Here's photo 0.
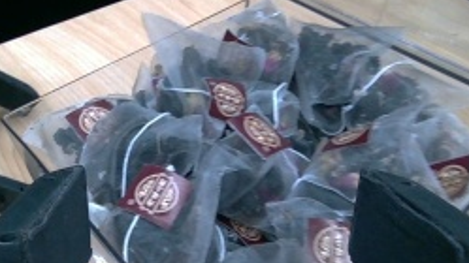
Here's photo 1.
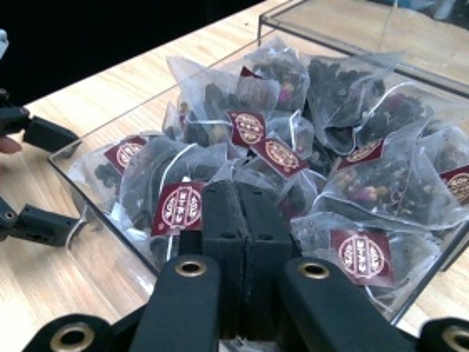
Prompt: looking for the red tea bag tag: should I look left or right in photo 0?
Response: left

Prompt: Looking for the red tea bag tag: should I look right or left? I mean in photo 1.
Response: right

